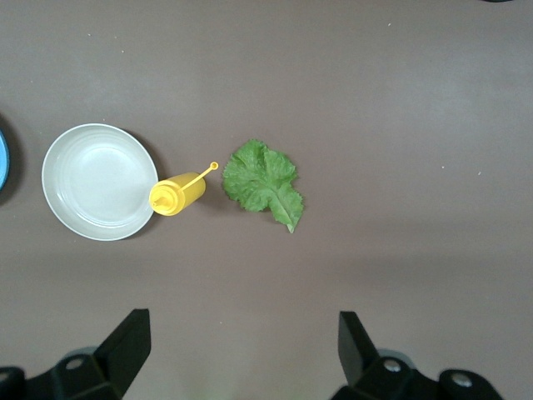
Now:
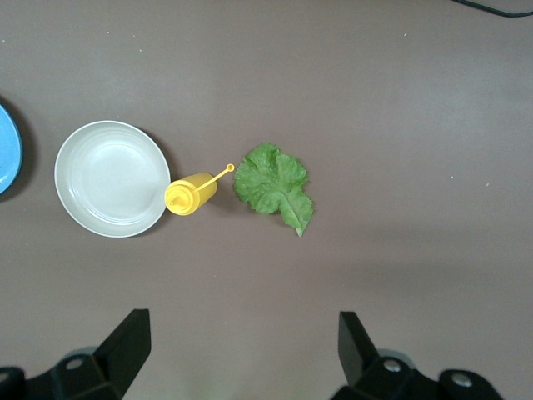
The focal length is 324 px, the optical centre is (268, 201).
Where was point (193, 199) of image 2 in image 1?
[178, 199]
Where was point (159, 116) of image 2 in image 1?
[144, 117]
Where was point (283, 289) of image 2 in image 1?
[277, 287]
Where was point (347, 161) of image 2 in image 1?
[336, 155]
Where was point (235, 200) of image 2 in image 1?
[225, 199]
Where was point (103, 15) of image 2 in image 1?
[84, 17]
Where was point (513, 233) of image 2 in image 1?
[507, 222]
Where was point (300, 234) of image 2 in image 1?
[291, 231]
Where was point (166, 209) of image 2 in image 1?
[153, 210]
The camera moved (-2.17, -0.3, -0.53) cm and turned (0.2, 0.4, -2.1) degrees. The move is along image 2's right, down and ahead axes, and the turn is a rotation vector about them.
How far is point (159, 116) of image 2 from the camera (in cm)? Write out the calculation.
In image 1: (144, 117)
Lens distortion: small
With the camera's turn undone = (144, 117) rotated by (-0.2, -0.4, 2.1) degrees = (145, 113)
Disparity in x = 145 - 159 = -14 px
Pixels from centre = 145 - 268 = -123 px
Depth = (focal length * move right - pixels from centre * move ahead) / disparity = (324 * (-2.17) - (-123) * (-0.53)) / (-14) = (-703.08 - 65.19) / (-14) = -768.27 / (-14) = 54.9 cm
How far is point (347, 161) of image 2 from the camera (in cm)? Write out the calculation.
In image 1: (336, 155)
Lens distortion: small
With the camera's turn undone = (336, 155) rotated by (-0.2, -0.4, 2.1) degrees = (335, 159)
Disparity in x = 335 - 347 = -12 px
Pixels from centre = 335 - 268 = 67 px
Depth = (focal length * move right - pixels from centre * move ahead) / disparity = (324 * (-2.17) - 67 * (-0.53)) / (-12) = (-703.08 - (-35.51)) / (-12) = -667.57 / (-12) = 55.6 cm
